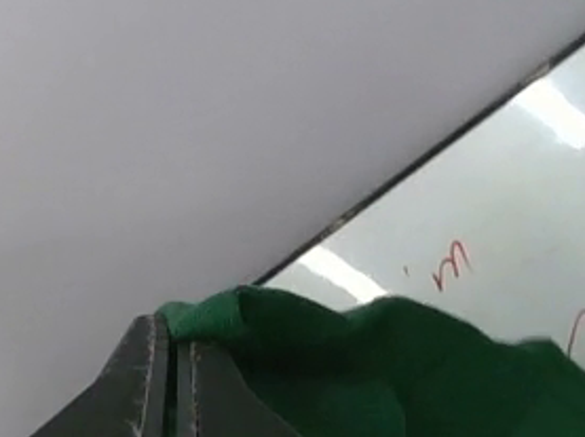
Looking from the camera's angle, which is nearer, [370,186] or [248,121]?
[248,121]

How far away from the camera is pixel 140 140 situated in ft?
1.519

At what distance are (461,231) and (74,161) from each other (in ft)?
0.763

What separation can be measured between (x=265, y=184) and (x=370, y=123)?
7.3cm

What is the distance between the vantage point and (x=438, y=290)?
20.50 inches

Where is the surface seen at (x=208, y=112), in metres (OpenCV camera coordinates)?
(-0.048, -0.058, 0.459)

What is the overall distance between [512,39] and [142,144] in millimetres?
210

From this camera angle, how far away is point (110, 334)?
0.583m

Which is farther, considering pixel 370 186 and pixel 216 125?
pixel 370 186

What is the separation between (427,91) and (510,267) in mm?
114

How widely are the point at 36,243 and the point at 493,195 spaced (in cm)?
27.7

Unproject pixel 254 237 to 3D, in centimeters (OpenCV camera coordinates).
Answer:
(-2.6, 1.3, 54.1)

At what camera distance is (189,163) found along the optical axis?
484mm

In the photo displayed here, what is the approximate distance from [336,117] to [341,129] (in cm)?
1.0

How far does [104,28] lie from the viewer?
0.408 meters

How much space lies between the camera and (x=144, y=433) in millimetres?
89

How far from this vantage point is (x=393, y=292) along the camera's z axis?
532mm

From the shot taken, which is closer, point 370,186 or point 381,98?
point 381,98

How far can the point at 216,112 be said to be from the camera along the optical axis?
0.461 m

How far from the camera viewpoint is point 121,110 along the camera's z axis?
17.55 inches

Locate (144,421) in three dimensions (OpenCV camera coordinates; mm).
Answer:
(-17, 23, 93)
